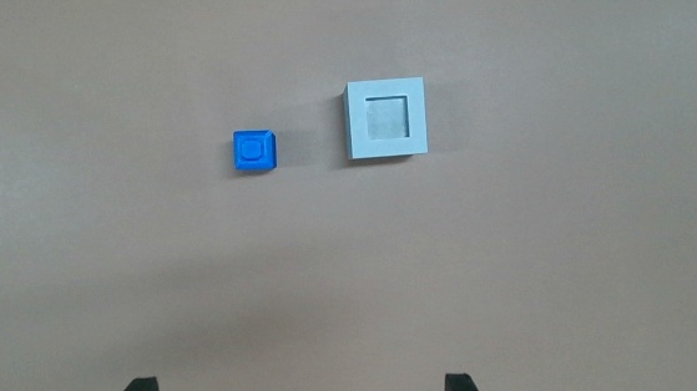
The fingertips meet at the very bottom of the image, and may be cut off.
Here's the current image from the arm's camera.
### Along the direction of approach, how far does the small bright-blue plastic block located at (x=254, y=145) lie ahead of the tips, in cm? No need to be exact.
43 cm.

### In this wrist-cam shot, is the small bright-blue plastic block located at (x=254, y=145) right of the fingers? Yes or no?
No.

